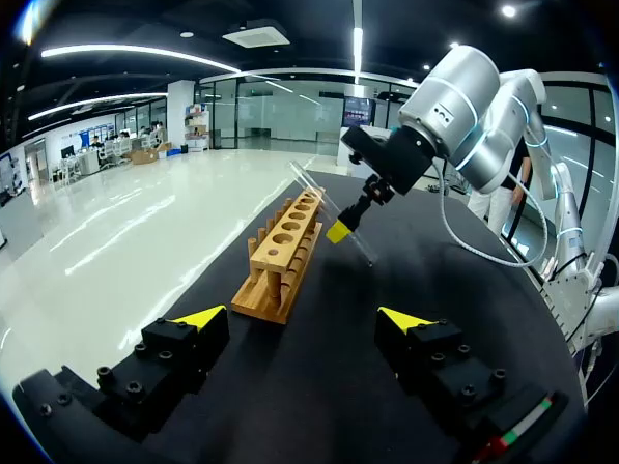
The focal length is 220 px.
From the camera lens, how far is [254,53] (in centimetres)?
374.7

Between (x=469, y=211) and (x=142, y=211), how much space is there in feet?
11.18

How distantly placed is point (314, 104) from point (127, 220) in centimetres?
537.3

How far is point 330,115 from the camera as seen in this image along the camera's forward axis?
548.5cm

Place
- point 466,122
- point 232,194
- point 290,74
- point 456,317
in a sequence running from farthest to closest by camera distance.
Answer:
1. point 290,74
2. point 232,194
3. point 456,317
4. point 466,122

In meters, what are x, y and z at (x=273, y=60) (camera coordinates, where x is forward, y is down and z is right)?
(4.201, -4.323, -0.925)

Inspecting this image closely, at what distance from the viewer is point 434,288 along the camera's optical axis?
29.9 cm

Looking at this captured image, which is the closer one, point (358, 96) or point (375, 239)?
point (375, 239)

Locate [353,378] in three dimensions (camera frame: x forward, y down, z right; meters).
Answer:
(0.176, 0.144, 0.042)

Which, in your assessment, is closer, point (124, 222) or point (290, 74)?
point (124, 222)

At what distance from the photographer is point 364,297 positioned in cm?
28.3

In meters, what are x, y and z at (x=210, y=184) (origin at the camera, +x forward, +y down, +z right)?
(3.410, -0.804, -1.684)

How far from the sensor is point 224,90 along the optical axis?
5.21 m

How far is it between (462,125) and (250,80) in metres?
6.78

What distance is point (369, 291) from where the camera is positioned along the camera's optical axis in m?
0.29

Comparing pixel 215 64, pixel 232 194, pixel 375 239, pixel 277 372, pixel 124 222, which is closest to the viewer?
pixel 277 372

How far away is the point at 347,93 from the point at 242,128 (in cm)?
319.5

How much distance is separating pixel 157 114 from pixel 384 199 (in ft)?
26.14

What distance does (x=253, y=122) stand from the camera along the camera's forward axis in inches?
223.64

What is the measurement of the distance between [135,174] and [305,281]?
5.76 meters

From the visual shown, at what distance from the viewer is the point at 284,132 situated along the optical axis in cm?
577.2

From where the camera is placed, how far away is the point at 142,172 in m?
4.07

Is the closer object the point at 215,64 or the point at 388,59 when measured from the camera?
the point at 388,59
